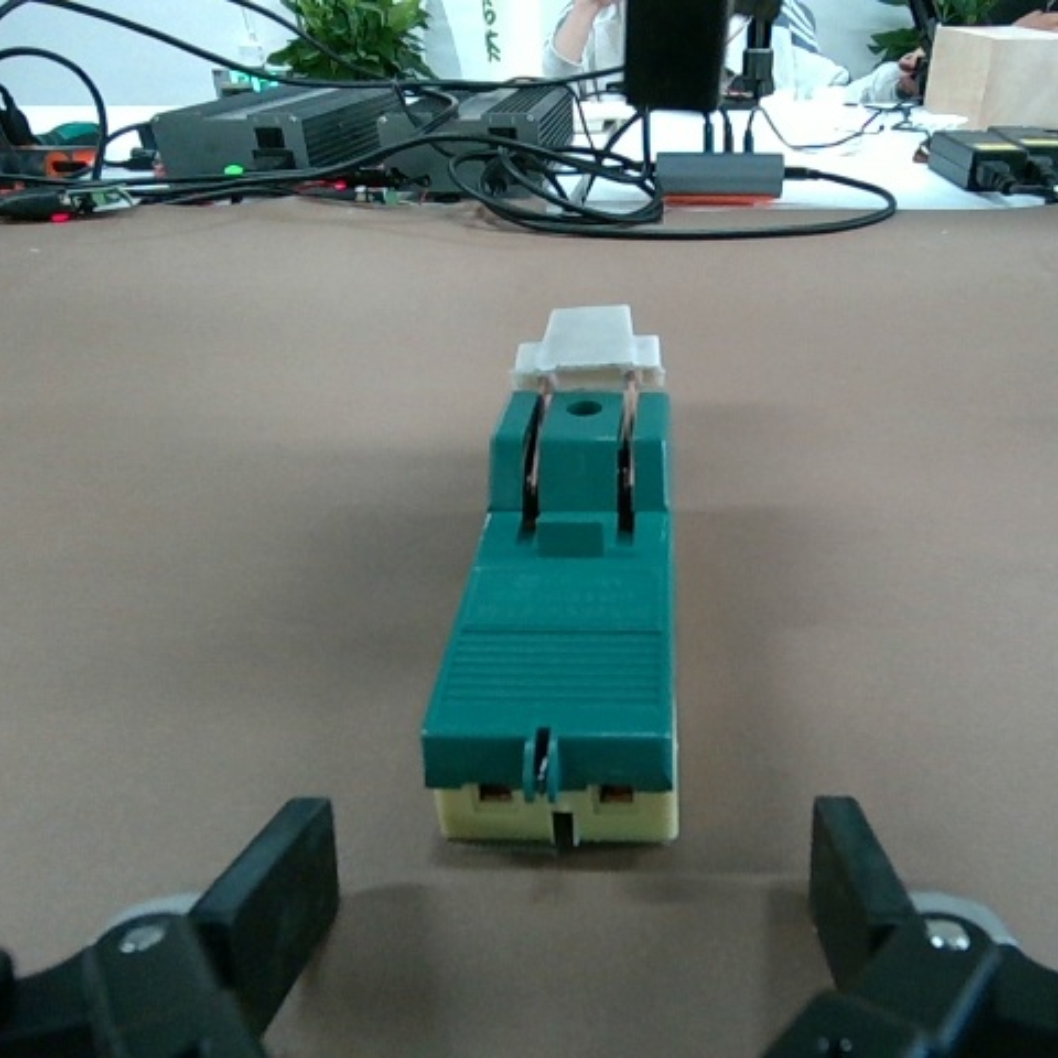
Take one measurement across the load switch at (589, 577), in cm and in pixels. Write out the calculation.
Physical size ≈ 4.3 cm
Edge pixels: (468, 577), (673, 577)
Apparent size = 673 − 468 = 205 px
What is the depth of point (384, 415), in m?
0.315
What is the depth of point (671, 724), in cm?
14.5
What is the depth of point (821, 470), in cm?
27.5
